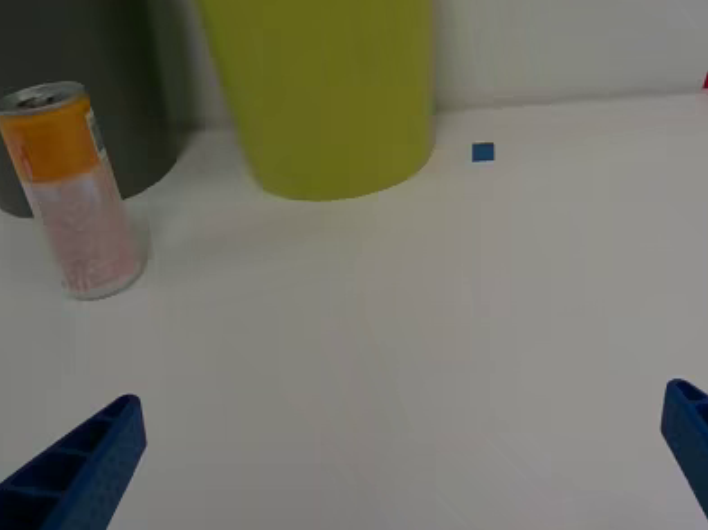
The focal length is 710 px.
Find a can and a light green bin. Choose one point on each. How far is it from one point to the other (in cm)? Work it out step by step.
Can: at (71, 188), depth ≈ 42.5 cm
Light green bin: at (314, 33), depth ≈ 48.0 cm
Offset across the image ≈ 17.6 cm
Depth offset = 48.0 − 42.5 = 5.5 cm
Distance = √(offset across the image² + depth offset²) = √(17.6² + 5.5²) = 18.4 cm
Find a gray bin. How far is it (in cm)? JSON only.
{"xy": [63, 47], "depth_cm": 51.3}
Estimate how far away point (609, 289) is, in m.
0.419
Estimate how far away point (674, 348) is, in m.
0.370
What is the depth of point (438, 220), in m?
0.510
